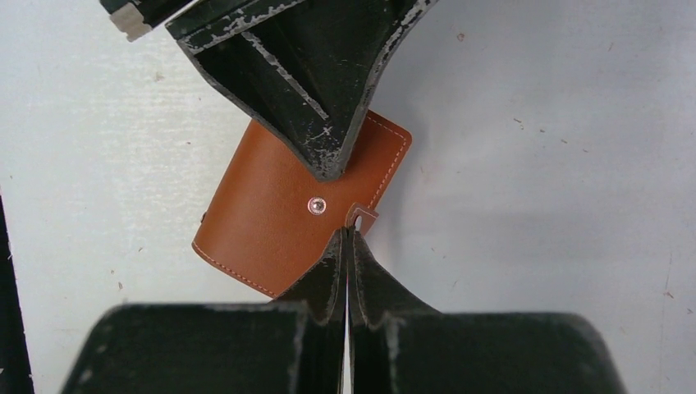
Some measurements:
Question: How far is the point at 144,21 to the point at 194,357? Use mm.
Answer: 84

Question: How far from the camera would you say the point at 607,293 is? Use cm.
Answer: 22.4

